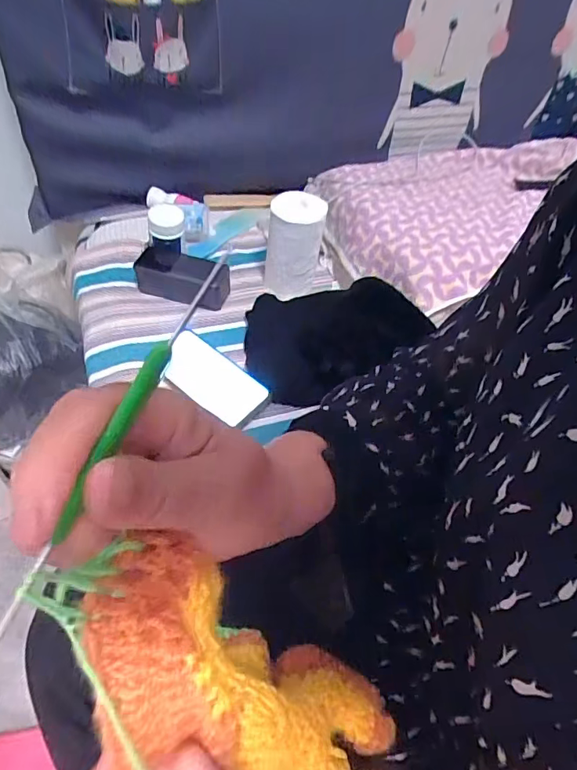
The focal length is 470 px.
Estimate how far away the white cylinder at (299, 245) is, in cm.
70.7
